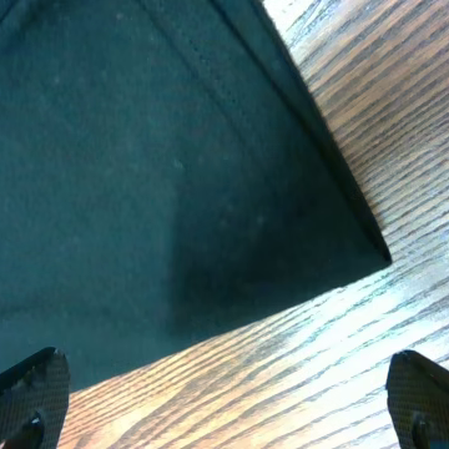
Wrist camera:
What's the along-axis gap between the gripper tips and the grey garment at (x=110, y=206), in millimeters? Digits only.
73

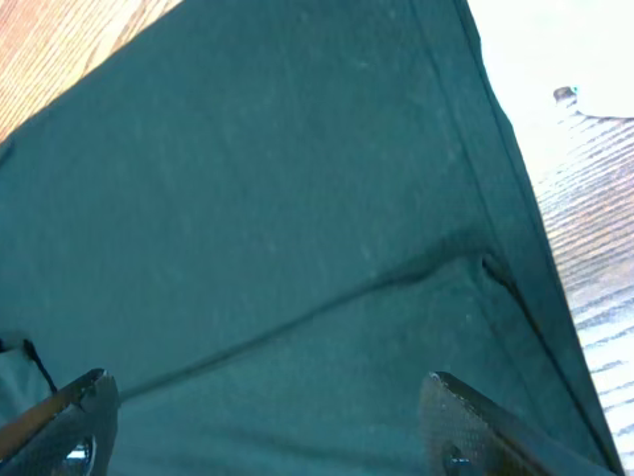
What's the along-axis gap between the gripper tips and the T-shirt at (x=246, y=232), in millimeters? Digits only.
184

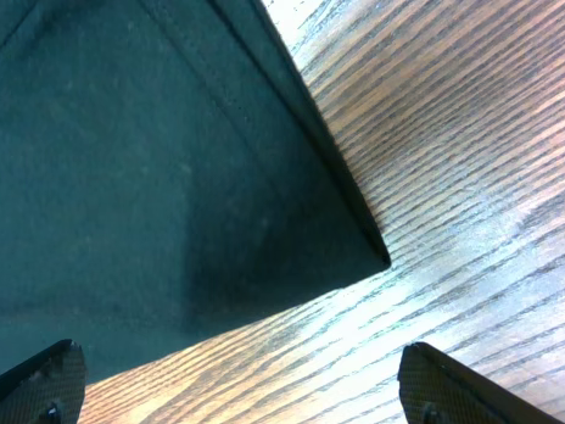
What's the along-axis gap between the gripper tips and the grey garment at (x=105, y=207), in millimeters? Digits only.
75

